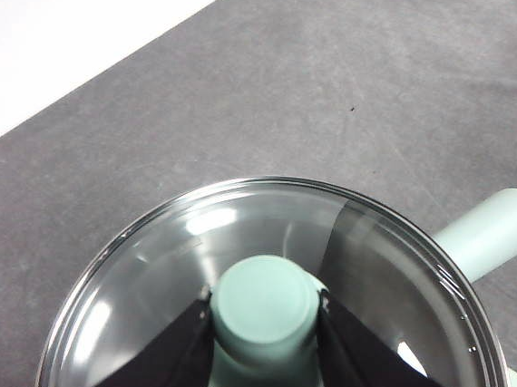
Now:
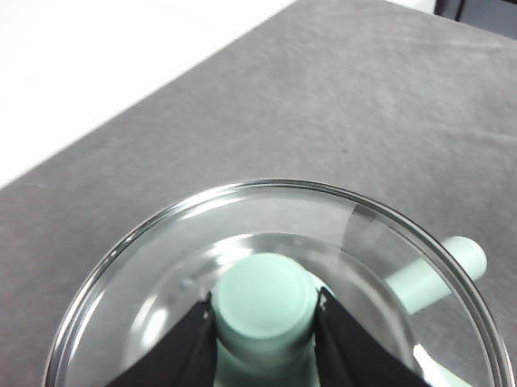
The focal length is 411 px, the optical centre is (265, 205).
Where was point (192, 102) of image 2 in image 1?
[175, 63]
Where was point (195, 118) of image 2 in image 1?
[178, 79]
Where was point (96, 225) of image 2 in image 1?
[62, 201]
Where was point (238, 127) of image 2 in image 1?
[228, 87]
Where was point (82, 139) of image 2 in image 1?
[49, 107]
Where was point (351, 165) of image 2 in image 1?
[360, 124]
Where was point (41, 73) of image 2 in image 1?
out of view
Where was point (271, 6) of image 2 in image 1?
out of view
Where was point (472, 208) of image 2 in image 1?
[506, 167]
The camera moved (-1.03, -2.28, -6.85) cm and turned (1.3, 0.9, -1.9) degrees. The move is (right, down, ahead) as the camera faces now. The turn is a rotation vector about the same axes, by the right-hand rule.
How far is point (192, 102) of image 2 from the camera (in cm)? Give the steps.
Same point in image 1: (175, 63)
Lens distortion: small
With the camera's turn undone = (175, 63) rotated by (-1.3, -0.9, 1.9) degrees = (174, 70)
Shift in y = 70 - 102 = -32 px
Pixels from centre = 70 - 205 = -135 px
Depth = (focal length · move down - pixels from centre · move ahead) / shift = (411 · (-2.28) - (-135) · (-6.85)) / (-32) = (-937.08 - 924.75) / (-32) = -1861.83 / (-32) = 58.2 cm
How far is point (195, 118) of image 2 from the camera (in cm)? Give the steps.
Same point in image 1: (178, 79)
Lens distortion: small
With the camera's turn undone = (178, 79) rotated by (-1.3, -0.9, 1.9) degrees = (176, 86)
Shift in y = 86 - 118 = -32 px
Pixels from centre = 86 - 205 = -119 px
Depth = (focal length · move down - pixels from centre · move ahead) / shift = (411 · (-2.28) - (-119) · (-6.85)) / (-32) = (-937.08 - 815.15) / (-32) = -1752.23 / (-32) = 54.8 cm
